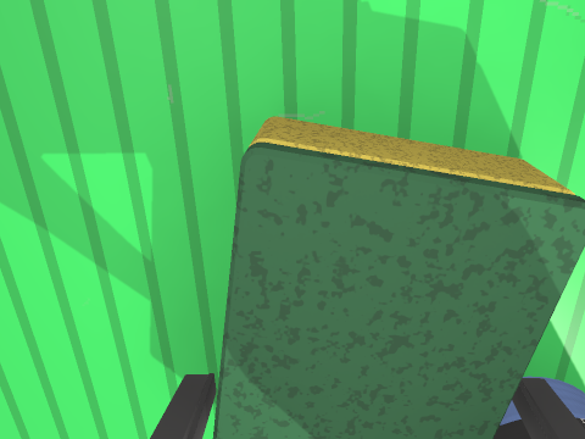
horizontal and vertical gripper correction for the sponge seen at <386, 285> ... 0.2 centimetres right and 3.9 centimetres up.
hand lateral shift for the point at <190, 34> ... 4.1 centimetres left.
the point at <190, 34> forward distance from tips along the approach axis ... 1.8 centimetres.
wrist frame vert delta from the tool axis to the point at <190, 34> ... 8.4 centimetres up.
